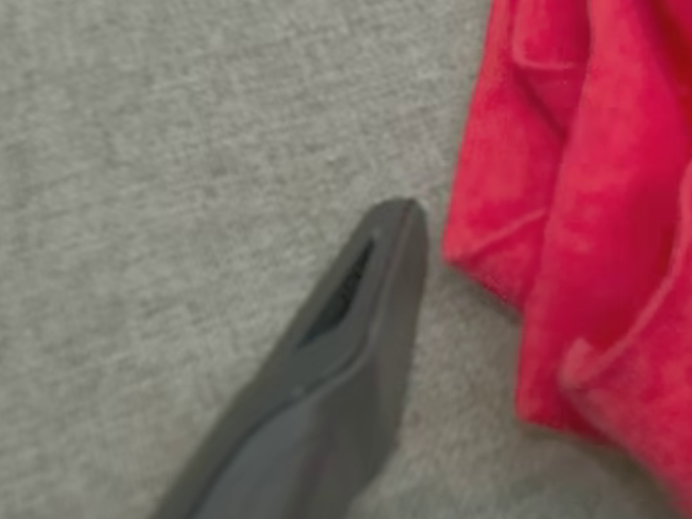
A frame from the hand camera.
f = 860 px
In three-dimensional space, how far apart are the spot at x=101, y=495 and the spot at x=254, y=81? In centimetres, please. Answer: 4 centimetres.
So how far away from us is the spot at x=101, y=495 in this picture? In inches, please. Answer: 3 inches.
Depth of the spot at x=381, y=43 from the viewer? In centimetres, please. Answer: 10 centimetres.
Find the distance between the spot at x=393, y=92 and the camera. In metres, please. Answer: 0.10 metres.
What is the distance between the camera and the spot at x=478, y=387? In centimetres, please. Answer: 9 centimetres.
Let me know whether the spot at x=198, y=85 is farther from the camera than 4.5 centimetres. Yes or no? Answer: Yes.
